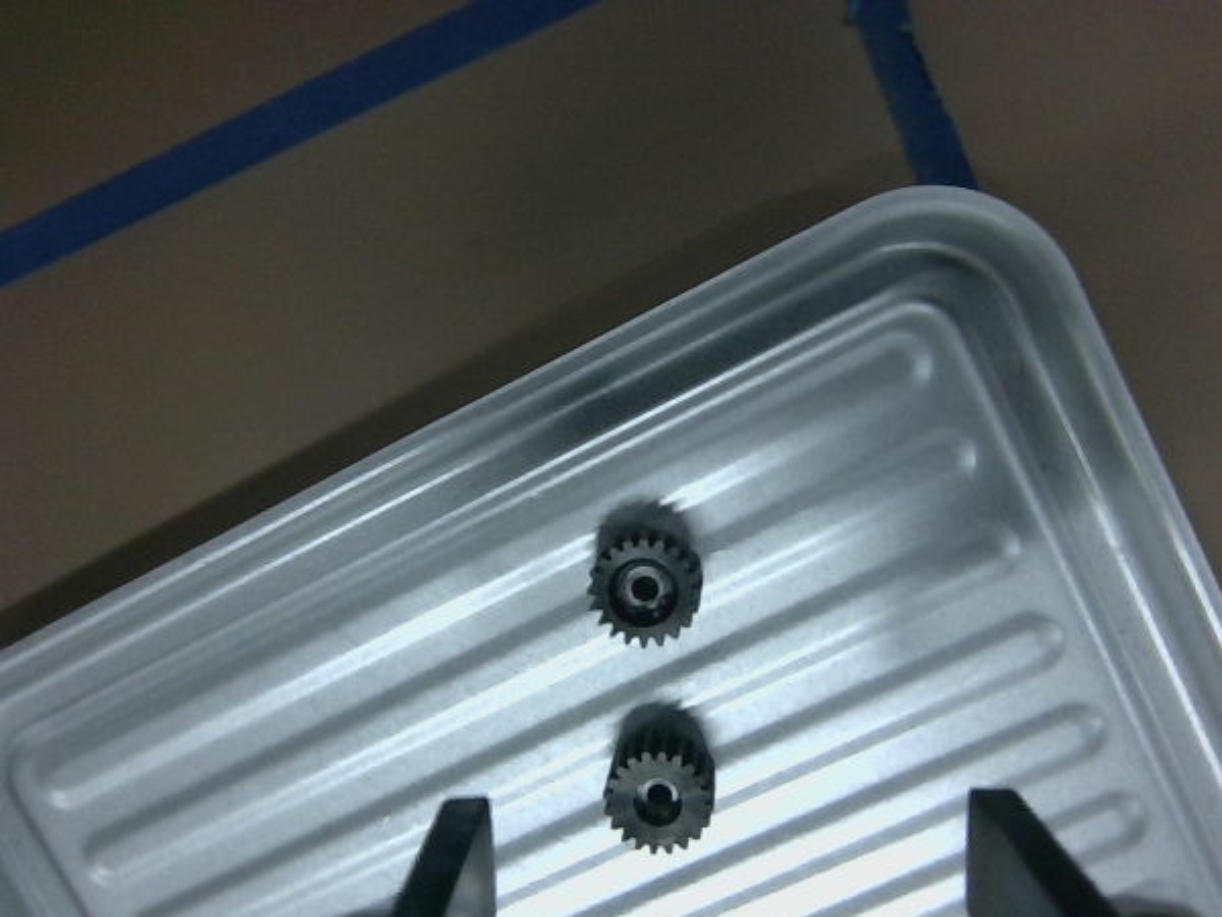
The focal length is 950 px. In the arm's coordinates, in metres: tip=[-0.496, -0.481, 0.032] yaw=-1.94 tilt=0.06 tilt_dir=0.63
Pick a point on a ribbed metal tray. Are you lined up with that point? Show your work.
Ribbed metal tray: at (958, 388)
Spot straight below the gripper: (723, 767)
Error right in the image ~ 0.046 m
Error up in the image ~ 0.075 m
Image right, in the arm's axes = (cos(yaw), sin(yaw)) = (cos(-1.94), sin(-1.94)) = (-0.361, -0.933)
Image up, in the arm's axes = (-sin(yaw), cos(yaw)) = (0.933, -0.361)
Move = error right * image right + error up * image up = 0.046 * (-0.361, -0.933) + 0.075 * (0.933, -0.361) = (0.053, -0.070) m
New position = tip + move = (-0.496, -0.481) + (0.053, -0.070) = (-0.443, -0.551) m
Distance to move = sqrt(0.053**2 + (-0.070)**2) = 0.088 m
Lined up (within 0.02 m)? 0.088 >= 0.02, so no
